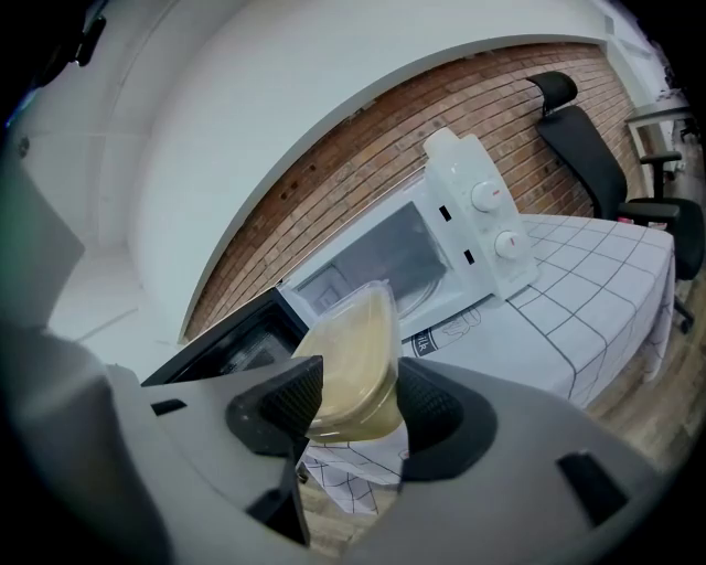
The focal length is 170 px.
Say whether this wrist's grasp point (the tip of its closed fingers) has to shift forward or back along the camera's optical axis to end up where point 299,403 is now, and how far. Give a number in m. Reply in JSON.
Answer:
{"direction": "back", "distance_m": 0.026}

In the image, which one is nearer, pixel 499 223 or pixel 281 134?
pixel 499 223

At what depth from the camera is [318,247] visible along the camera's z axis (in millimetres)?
281

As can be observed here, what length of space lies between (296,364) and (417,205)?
247 mm

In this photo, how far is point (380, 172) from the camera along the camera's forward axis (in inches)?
24.01

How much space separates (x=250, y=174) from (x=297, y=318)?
0.663m

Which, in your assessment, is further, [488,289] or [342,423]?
[488,289]

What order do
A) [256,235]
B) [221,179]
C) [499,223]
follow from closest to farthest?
[499,223] < [221,179] < [256,235]

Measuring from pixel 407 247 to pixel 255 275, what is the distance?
34.23 inches

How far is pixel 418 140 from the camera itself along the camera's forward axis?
535mm

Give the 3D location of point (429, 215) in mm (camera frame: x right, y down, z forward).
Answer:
(110, -94, 230)

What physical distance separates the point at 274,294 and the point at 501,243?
1.264ft

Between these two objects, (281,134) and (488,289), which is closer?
(488,289)

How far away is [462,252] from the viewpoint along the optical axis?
0.771 ft

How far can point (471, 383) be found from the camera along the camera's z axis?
63 mm

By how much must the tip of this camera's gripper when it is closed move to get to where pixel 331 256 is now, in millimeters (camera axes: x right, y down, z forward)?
(-36, -91, 177)

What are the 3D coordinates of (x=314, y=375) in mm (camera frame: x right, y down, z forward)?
(-27, 63, 98)

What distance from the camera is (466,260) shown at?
0.238 m

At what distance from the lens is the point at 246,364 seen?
8.70 inches

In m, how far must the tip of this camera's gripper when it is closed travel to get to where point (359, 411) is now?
0.043

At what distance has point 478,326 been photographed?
234 mm

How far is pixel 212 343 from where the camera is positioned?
0.182 metres

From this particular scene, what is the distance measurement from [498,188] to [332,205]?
641 mm

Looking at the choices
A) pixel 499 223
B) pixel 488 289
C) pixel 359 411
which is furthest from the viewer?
pixel 488 289

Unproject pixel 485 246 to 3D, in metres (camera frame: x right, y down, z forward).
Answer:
(0.180, -0.045, 0.197)

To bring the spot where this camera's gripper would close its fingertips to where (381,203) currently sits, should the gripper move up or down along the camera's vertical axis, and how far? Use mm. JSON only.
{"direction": "up", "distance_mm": 166}

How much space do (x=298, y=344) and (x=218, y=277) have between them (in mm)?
1098
